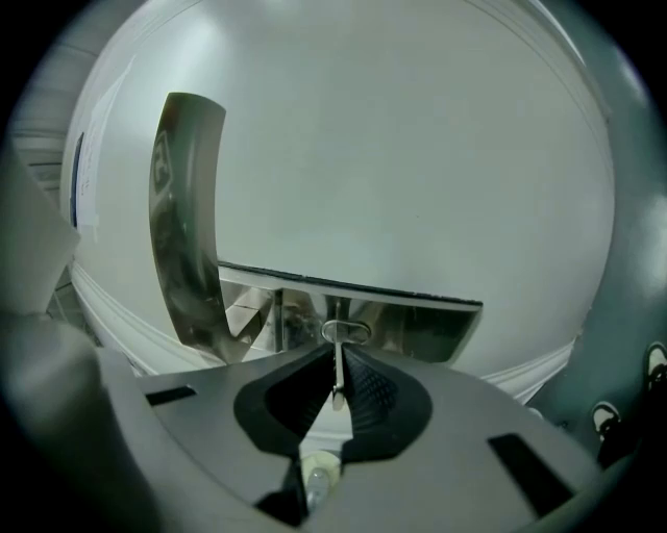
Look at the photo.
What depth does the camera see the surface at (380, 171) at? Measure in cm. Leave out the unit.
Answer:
9.1
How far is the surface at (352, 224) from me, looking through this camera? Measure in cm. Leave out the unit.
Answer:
10.1
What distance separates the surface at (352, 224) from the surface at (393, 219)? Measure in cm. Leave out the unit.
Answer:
2.8
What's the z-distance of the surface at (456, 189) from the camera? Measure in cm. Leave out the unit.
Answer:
9.1
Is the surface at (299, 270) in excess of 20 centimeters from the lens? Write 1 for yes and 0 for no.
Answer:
0
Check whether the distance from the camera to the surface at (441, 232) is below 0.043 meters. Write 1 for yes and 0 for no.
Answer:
0
